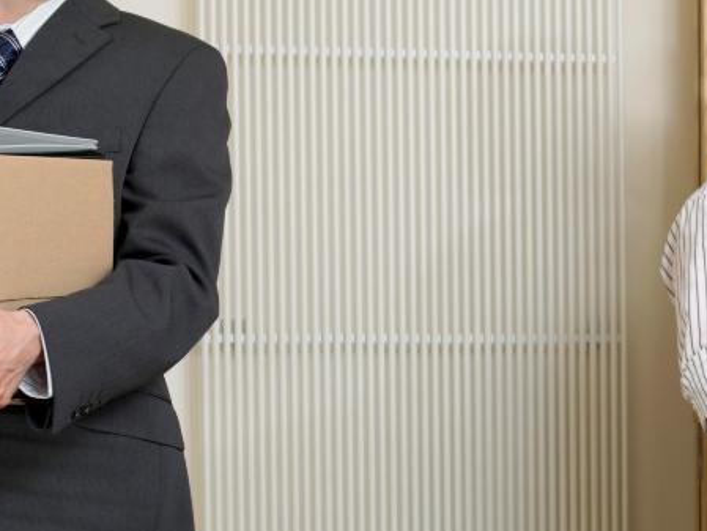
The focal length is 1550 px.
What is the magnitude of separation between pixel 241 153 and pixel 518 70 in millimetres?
578

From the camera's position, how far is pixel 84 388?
57.5 inches

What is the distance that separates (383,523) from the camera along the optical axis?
3117mm

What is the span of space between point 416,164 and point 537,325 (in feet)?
1.33

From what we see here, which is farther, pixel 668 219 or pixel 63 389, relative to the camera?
pixel 668 219

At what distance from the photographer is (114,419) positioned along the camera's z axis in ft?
5.21

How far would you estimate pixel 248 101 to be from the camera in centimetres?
307

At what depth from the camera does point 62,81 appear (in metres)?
1.63

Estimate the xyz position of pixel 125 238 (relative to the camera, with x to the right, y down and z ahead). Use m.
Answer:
(-0.23, -0.03, 1.62)

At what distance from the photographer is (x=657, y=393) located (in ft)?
10.5

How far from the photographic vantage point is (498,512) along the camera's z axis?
3.12 metres

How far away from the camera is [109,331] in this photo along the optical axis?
147 centimetres

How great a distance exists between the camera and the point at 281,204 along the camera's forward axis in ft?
10.1

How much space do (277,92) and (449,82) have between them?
13.5 inches

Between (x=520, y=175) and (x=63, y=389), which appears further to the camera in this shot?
(x=520, y=175)

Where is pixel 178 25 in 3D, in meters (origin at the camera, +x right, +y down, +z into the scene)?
(-0.35, -0.48, 3.13)

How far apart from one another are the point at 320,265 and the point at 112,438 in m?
1.53

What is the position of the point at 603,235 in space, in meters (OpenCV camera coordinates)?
(0.51, -0.06, 3.12)

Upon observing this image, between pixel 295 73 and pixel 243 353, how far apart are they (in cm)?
56

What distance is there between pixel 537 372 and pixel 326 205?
542mm
